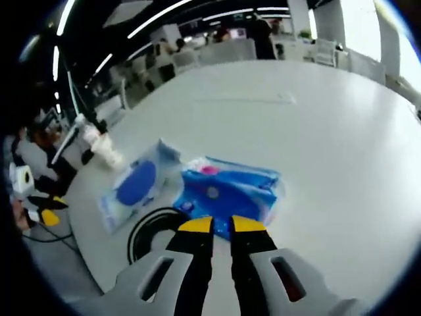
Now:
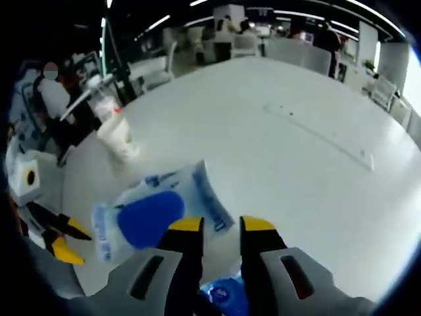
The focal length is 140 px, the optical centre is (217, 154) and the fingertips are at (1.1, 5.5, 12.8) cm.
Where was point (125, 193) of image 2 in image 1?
[118, 179]
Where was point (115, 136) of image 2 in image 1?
[103, 147]
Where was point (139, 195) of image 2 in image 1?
[128, 174]
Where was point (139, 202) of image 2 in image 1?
[129, 177]
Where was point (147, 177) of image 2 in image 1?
[130, 164]
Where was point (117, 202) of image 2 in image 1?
[113, 187]
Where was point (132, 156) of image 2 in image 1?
[117, 160]
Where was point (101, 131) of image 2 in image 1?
[93, 149]
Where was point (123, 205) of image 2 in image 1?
[118, 186]
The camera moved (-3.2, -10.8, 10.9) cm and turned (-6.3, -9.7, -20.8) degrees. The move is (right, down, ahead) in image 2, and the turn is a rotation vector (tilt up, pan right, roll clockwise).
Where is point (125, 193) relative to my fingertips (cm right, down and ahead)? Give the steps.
In image 1: (118, 179)
Lens distortion: too large to triangulate
Depth by eye: about 18.0 cm
Right of the camera: about -14.4 cm
Down from the camera: about 6.1 cm
From the fingertips = (right, down, depth) - fingertips = (-14.4, 6.1, 18.0) - (1.1, 5.5, 12.8) = (-15.5, 0.6, 5.2) cm
Between the fingers? no
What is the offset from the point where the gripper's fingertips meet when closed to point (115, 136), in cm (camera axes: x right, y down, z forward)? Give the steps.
In image 1: (103, 147)
Lens distortion: too large to triangulate
Depth by eye: about 18.2 cm
Right of the camera: about -16.5 cm
Down from the camera: about -2.9 cm
From the fingertips = (right, down, depth) - fingertips = (-16.5, -2.9, 18.2) - (1.1, 5.5, 12.8) = (-17.6, -8.4, 5.4) cm
Between the fingers? no
